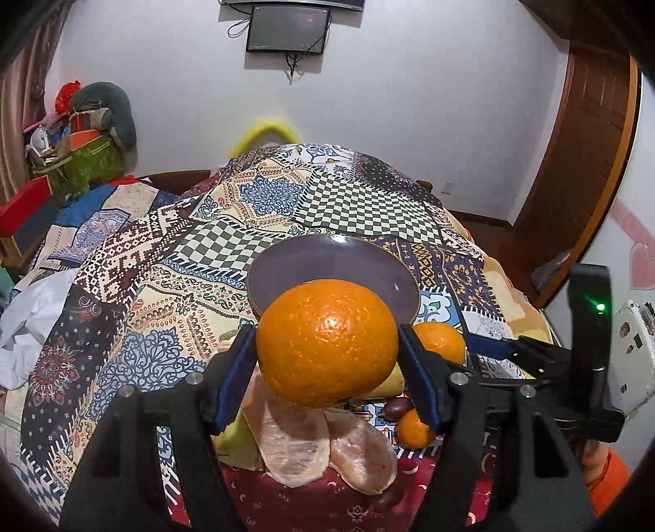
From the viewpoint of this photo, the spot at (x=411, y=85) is 114.1 cm away.
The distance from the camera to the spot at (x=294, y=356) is 9.6 cm.
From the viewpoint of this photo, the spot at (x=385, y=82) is 112.7 cm away.
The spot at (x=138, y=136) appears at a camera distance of 106.9 cm.
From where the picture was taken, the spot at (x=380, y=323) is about 10.3 cm away.
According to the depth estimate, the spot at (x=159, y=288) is 22.9 cm from the camera.
